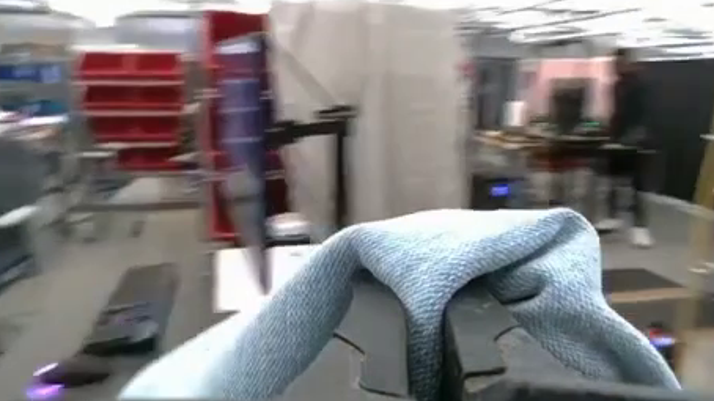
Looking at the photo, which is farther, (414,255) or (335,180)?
(335,180)

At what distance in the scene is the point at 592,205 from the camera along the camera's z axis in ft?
14.615

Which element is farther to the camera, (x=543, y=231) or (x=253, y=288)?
(x=253, y=288)

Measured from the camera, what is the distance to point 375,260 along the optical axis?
3.95 inches

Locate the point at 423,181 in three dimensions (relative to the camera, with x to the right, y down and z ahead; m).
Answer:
(0.287, -0.080, 2.209)

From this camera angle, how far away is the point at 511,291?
0.102 meters

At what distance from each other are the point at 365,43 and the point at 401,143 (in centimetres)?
43.2

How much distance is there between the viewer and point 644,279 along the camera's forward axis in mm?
3785

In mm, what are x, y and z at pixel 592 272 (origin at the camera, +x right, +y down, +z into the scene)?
(49, 15, 106)

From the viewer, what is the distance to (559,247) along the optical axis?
0.107m

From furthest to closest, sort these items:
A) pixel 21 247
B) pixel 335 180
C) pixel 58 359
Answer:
pixel 21 247
pixel 335 180
pixel 58 359

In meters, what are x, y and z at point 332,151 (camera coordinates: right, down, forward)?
(-0.065, -0.128, 1.350)

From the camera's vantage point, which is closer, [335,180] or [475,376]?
[475,376]

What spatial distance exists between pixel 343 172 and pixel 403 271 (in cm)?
125.4

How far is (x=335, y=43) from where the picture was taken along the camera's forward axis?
2004 mm

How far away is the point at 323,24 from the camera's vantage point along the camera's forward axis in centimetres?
199.8

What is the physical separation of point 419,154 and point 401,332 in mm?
2121

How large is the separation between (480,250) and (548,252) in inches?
0.76

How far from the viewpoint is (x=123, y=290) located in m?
1.209

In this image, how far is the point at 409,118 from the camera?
2.124 m

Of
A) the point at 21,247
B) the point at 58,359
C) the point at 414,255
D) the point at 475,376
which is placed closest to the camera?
the point at 475,376

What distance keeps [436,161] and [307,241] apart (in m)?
0.979

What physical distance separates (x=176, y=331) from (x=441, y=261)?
3.132 feet
